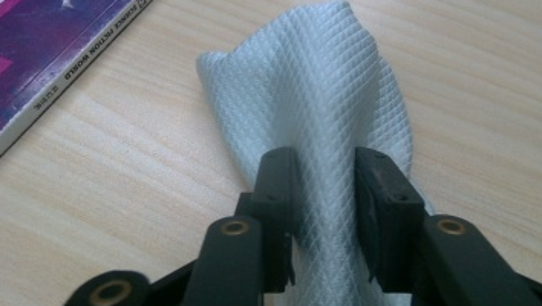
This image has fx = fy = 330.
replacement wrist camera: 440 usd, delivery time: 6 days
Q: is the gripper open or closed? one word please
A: open
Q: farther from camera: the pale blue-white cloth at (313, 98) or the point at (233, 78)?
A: The point at (233, 78)
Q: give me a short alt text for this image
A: robot gripper around a pale quilted cloth
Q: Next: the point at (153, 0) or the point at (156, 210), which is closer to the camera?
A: The point at (156, 210)
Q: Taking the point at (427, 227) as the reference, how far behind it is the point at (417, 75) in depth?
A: 9.0 cm
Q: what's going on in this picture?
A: a black gripper has its fingers on either side of a pale, textured cloth on a light wood surface, with part of a purple book or case in the corner.
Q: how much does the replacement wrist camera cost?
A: the replacement wrist camera costs 440 usd.
